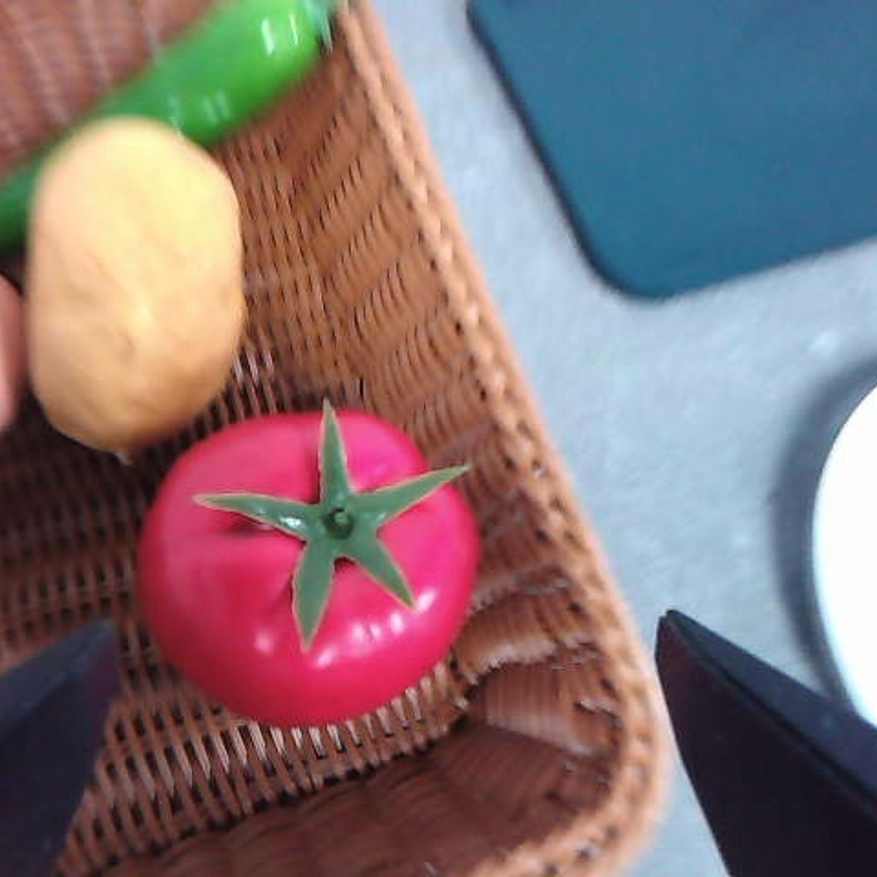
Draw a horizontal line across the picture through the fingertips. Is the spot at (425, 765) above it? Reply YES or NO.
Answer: NO
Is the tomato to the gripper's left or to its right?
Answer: left
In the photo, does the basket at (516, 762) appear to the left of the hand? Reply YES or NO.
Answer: NO
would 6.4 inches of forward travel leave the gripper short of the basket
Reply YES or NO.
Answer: NO
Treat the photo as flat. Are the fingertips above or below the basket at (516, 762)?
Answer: above
